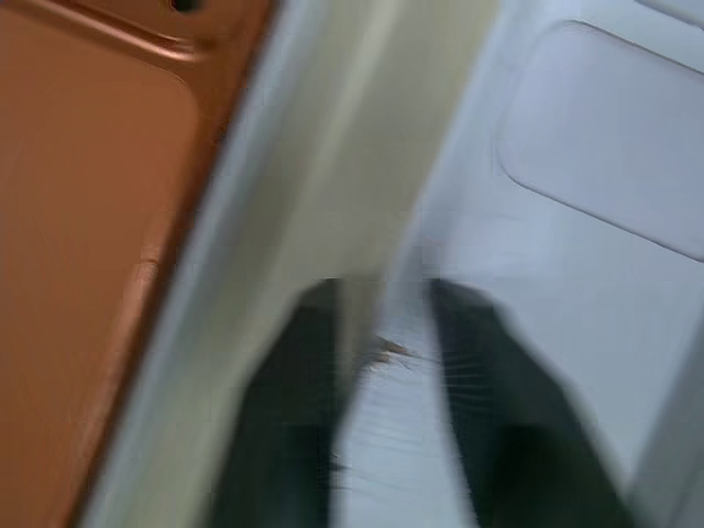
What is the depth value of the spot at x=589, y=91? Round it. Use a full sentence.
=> The camera is separated from the spot at x=589, y=91 by 11 cm.
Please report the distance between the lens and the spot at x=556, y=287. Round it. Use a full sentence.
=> In camera coordinates, the spot at x=556, y=287 has a depth of 11 cm.
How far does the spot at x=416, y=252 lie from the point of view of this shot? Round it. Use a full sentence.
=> The picture puts the spot at x=416, y=252 at a depth of 10 cm.
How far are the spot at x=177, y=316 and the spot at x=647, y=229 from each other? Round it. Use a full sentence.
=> The spot at x=177, y=316 and the spot at x=647, y=229 sit about 12 cm from each other.
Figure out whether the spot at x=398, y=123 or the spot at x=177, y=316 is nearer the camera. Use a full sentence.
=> Between the spot at x=177, y=316 and the spot at x=398, y=123, the one that comes first in depth is the spot at x=177, y=316.
